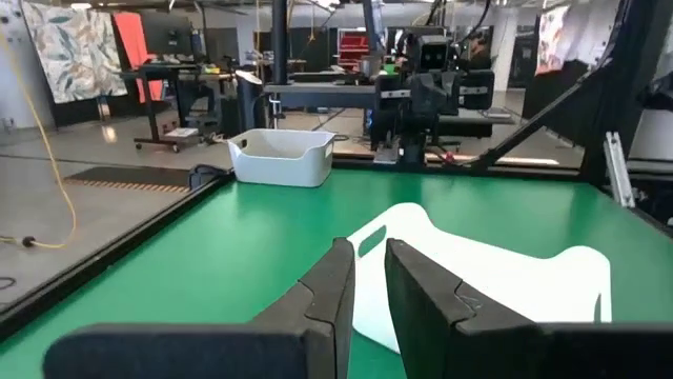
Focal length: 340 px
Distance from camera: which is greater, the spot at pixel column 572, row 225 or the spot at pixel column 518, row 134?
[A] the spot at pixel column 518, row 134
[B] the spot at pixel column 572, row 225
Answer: A
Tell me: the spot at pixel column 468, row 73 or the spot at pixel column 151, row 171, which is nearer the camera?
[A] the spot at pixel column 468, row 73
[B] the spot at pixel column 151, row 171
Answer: A
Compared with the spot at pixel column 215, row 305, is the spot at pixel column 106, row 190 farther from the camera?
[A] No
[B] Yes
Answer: B
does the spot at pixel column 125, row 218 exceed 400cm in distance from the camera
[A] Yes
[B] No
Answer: B
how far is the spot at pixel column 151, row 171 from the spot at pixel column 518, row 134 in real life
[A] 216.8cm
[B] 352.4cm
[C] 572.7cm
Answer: B
